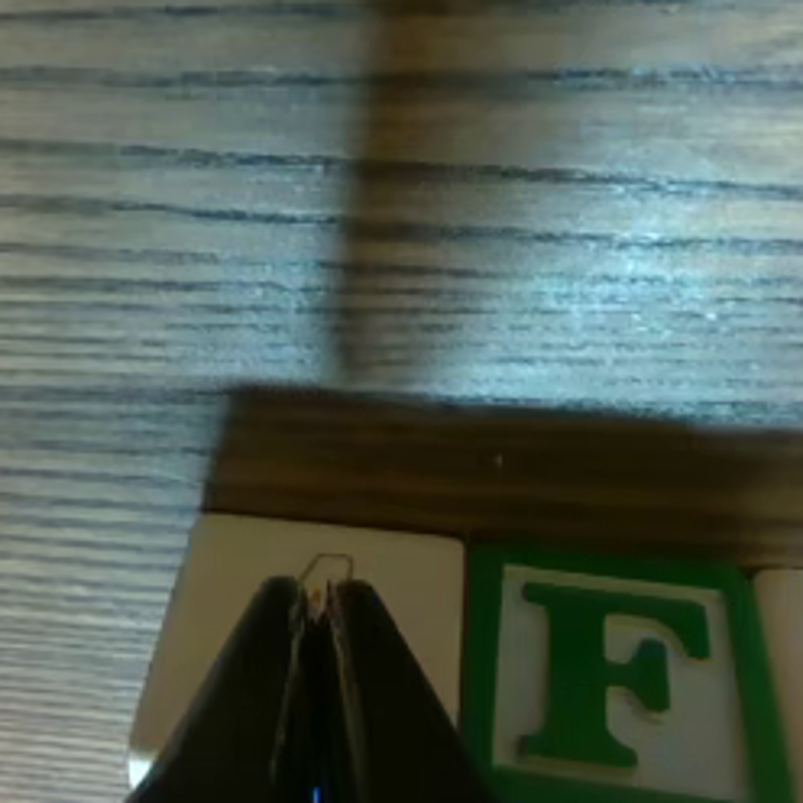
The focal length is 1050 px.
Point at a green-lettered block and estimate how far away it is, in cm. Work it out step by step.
Pixel: (620, 688)
Opposite edges: (467, 693), (771, 689)
Size in pixels = √((771 - 467)² + (693 - 689)²) = 304 px
Real size ≈ 2.9 cm
Depth = focal length × real size / size in pixels = 1050 × 2.9 / 304 = 10.0 cm
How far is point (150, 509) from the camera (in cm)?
12.2
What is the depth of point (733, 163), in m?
0.09
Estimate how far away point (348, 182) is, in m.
0.09
